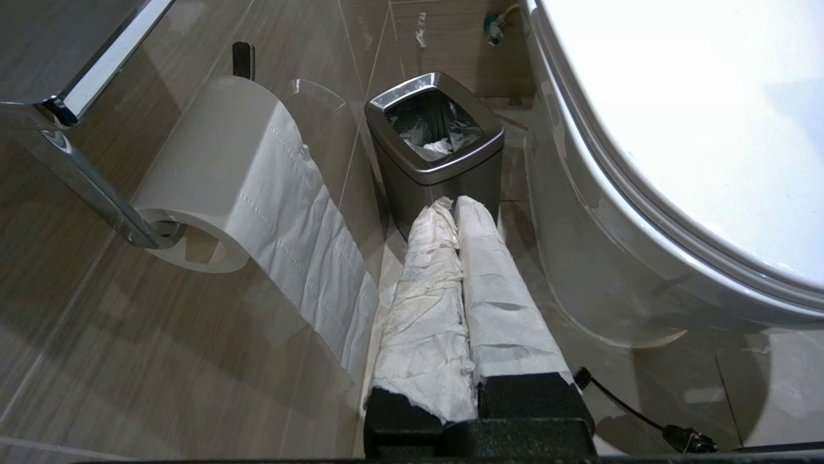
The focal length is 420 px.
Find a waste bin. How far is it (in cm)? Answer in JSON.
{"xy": [436, 129], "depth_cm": 86.1}
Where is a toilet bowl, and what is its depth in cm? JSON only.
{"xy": [673, 142], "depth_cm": 39.3}
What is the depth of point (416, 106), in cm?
81.4
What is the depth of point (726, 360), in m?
0.72
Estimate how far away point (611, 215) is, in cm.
43.2
